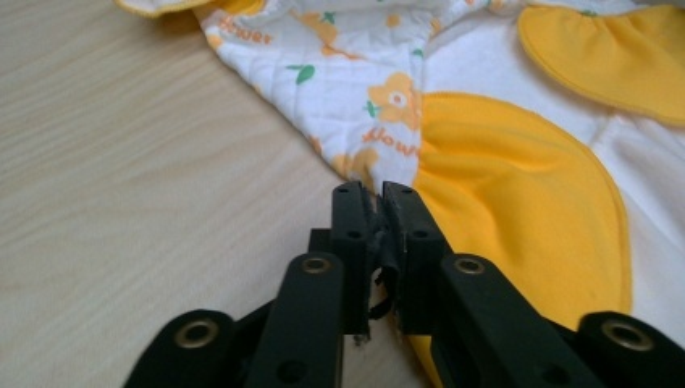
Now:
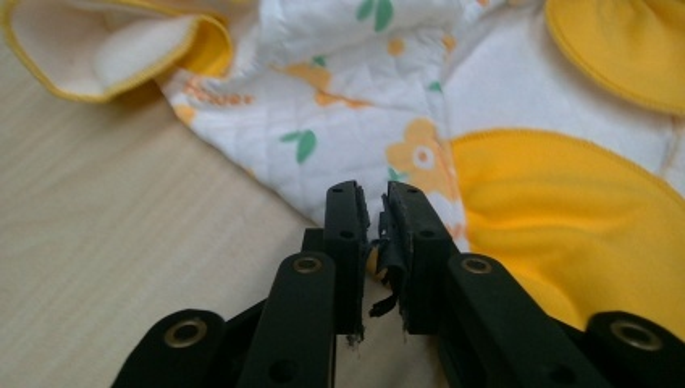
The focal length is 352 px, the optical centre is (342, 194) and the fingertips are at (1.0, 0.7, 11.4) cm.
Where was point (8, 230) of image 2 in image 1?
[84, 214]
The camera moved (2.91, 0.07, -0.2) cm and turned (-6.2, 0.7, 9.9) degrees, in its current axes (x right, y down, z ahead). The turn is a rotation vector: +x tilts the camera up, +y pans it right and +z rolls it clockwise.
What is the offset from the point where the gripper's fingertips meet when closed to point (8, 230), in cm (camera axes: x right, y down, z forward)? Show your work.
Match in image 1: (84, 214)
Lens distortion: small
With the camera's turn undone = (84, 214) rotated by (6.2, -0.7, -9.9) degrees = (83, 221)
Disparity in x = 83 - 8 = 75 px
Pixels from centre = 83 - 342 = -259 px
Depth = (focal length * move right - pixels from centre * move ahead) / disparity = (352 * 2.91 - (-259) * (-0.2)) / 75 = (1024.32 - 51.8) / 75 = 972.52 / 75 = 13.0 cm
Right of the camera ~ -12.5 cm
Down from the camera ~ 1.3 cm
From the fingertips = (right, down, depth) - fingertips = (-12.5, 1.3, 13.0) - (1.0, 0.7, 11.4) = (-13.5, 0.6, 1.6) cm
Is that point where the fingertips would close? no
